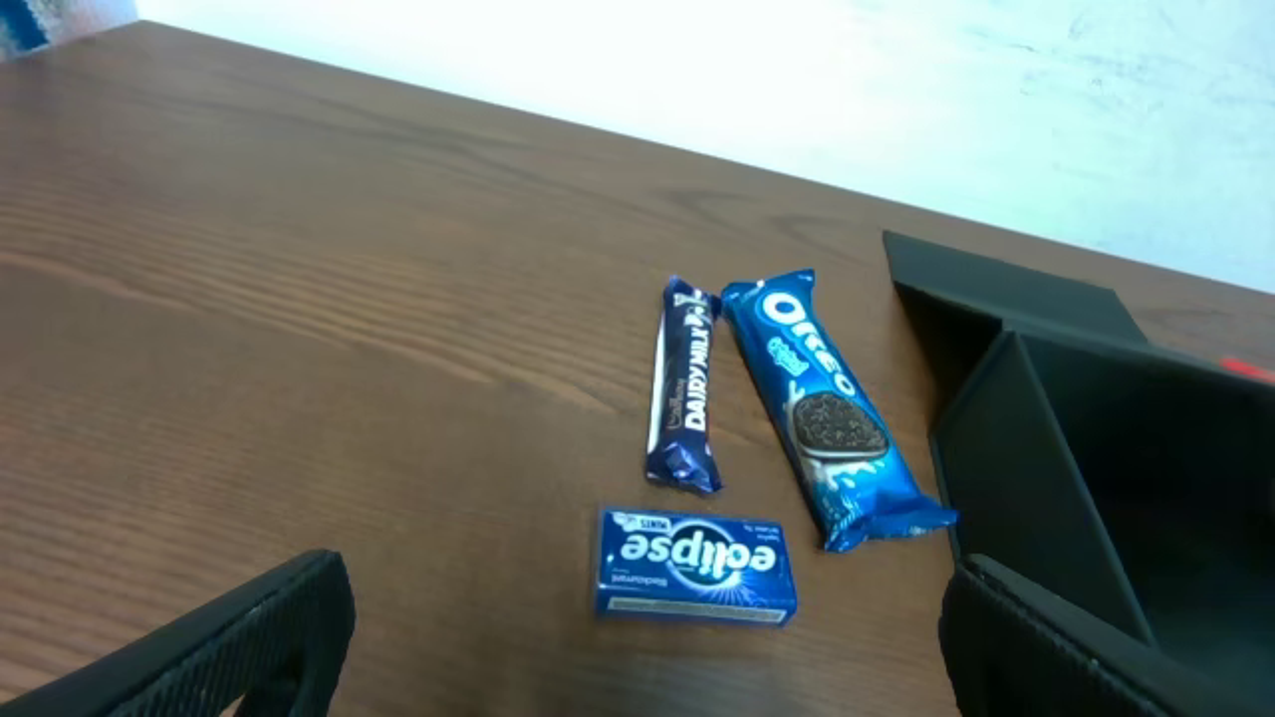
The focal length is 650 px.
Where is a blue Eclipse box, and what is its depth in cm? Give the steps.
Pixel: (688, 566)
Edge pixels: (597, 560), (790, 572)
Size in the image = √((790 − 597)² + (572 − 560)²) = 193 px
True size ≈ 7.6 cm
Distance = focal length × true size ÷ size in the image = 650 × 7.6 ÷ 193 = 25.6 cm
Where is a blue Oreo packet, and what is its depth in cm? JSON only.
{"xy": [869, 504], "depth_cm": 27.0}
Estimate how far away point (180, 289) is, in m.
0.337
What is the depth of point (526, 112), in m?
0.598
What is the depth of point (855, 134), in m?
0.578
